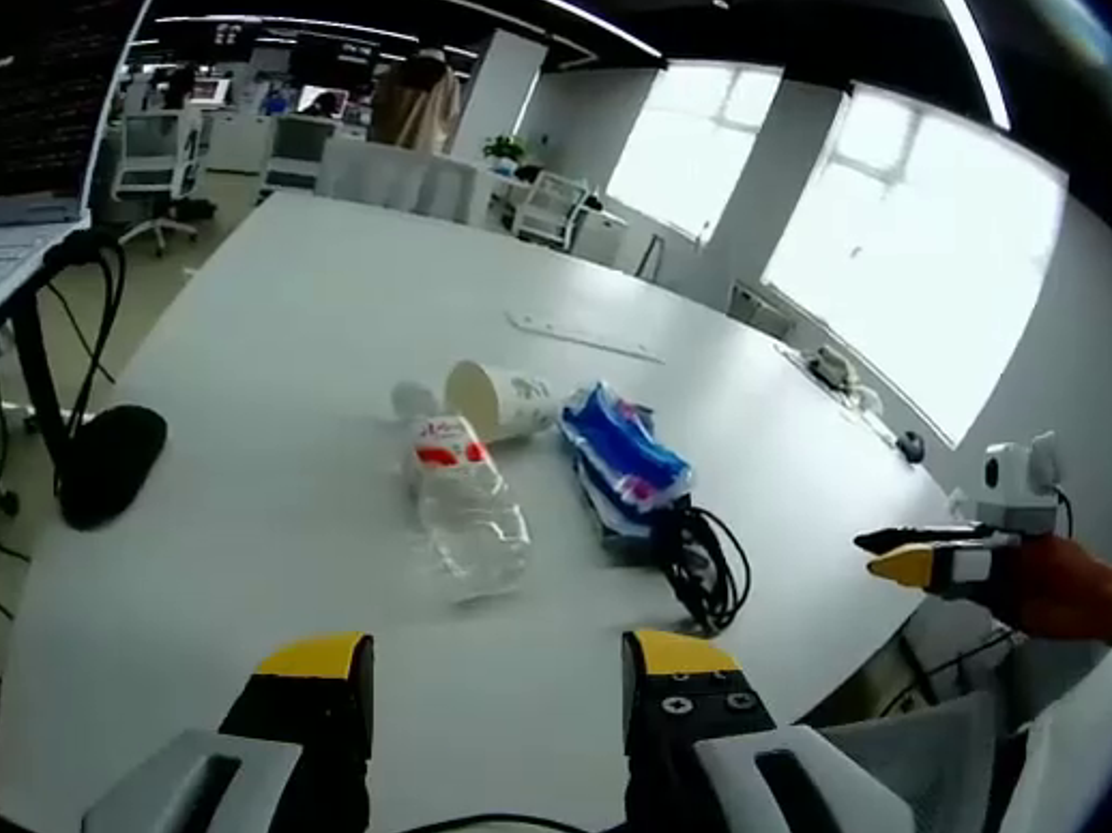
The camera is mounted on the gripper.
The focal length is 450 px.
the paper cup @ (507, 404) width (real) - 6 cm
the bottle @ (458, 458) overall length - 12 cm
object width the bottle @ (458, 458) - 6 cm
depth of the bottle @ (458, 458) - 28 cm
3D distance between the paper cup @ (507, 404) and the bottle @ (458, 458) - 9 cm
